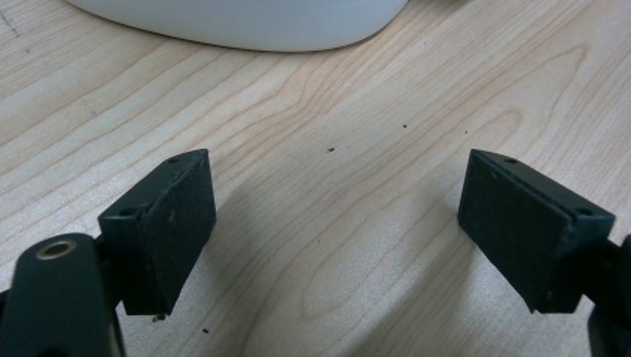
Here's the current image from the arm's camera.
depth of the point at (226, 192)
Use a full sentence. The range from the camera to the point at (226, 192) is 4.2 inches.
Can you tell me which is farther away, the point at (468, 262) or the bin at (246, 23)? Use a full sentence. Between the bin at (246, 23) and the point at (468, 262), the one that lies farther from the camera is the bin at (246, 23).
Tell me the depth offset from the point at (151, 274) to the point at (407, 249). Use a full sentence. The depth of the point at (407, 249) exceeds that of the point at (151, 274) by 1.4 inches.
How far away does the point at (296, 52) sit from the point where this was shot? Use a full sentence. The z-distance from the camera to the point at (296, 52) is 5.2 inches.
The point at (396, 186): more than 7 inches from the lens or not? Answer yes or no. no
